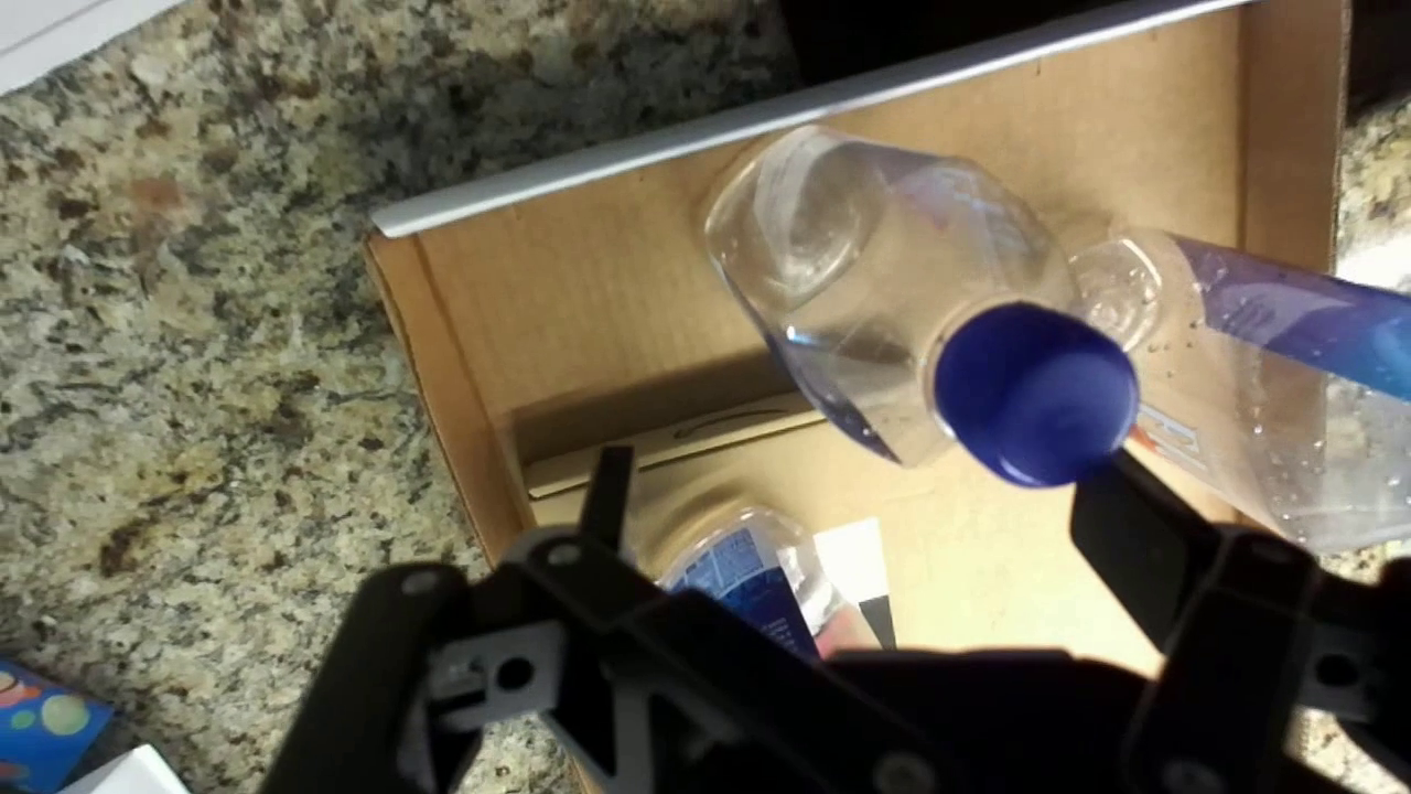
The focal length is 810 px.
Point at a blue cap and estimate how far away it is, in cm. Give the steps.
Location: (1036, 392)
Edges: (967, 323), (1103, 458)
Span in pixels = √((1103 − 967)² + (458 − 323)²) = 192 px
Actual span ≈ 3.2 cm
Distance = focal length × actual span / span in pixels = 810 × 3.2 / 192 = 13.5 cm
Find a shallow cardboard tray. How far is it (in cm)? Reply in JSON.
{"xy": [618, 253], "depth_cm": 29.4}
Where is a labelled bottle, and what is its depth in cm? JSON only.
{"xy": [750, 586], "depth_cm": 26.1}
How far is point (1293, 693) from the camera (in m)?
0.084
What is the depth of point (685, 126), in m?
0.268
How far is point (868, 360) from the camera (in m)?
0.178
